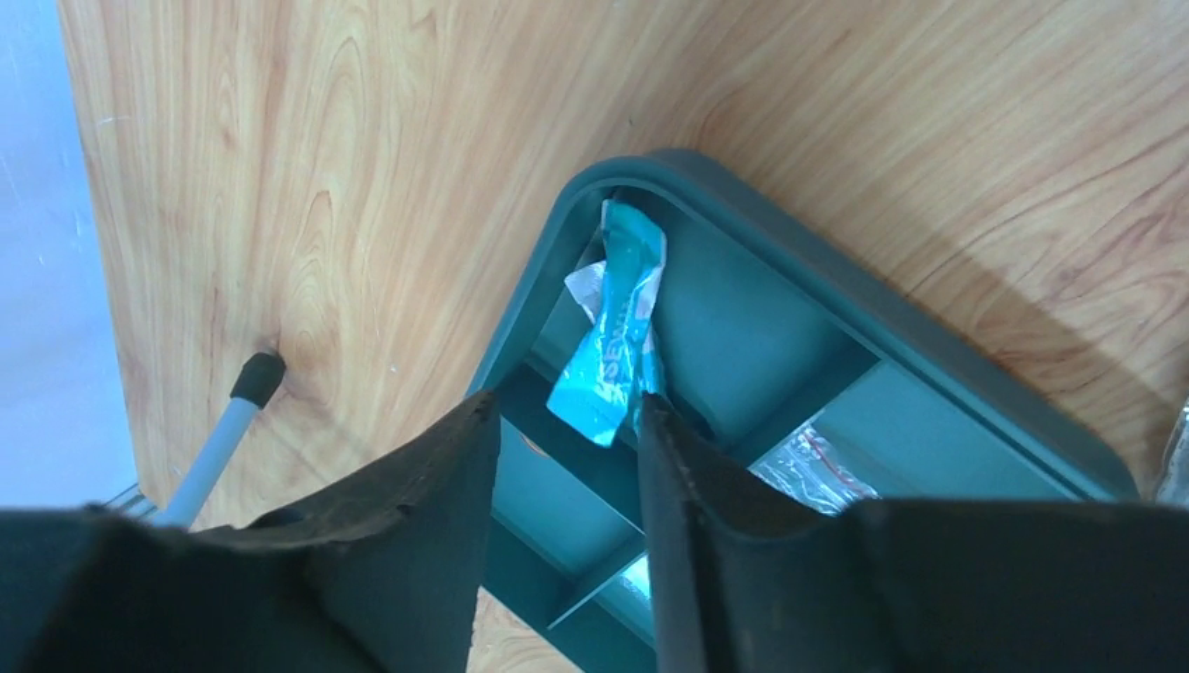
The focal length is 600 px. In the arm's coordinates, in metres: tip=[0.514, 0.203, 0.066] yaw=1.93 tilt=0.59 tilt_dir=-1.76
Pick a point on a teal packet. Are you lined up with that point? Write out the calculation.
Teal packet: pixel (619, 331)
Spot straight below the gripper: (622, 344)
Gap right in the image ≈ -0.002 m
Gap up in the image ≈ 0.004 m
Image right, in the arm's axes = (cos(yaw), sin(yaw)) = (cos(1.93), sin(1.93)) = (-0.352, 0.936)
Image up, in the arm's axes = (-sin(yaw), cos(yaw)) = (-0.936, -0.352)
Move = gap right × image right + gap up × image up = -0.002 × (-0.352, 0.936) + 0.004 × (-0.936, -0.352) = (-0.003, -0.003) m
Target = tip + move = (0.514, 0.203) + (-0.003, -0.003) = (0.511, 0.200) m
Distance to move = √((-0.003)² + (-0.003)²) = 0.004 m
Lined up (within 0.02 m)? 0.004 < 0.02, so yes
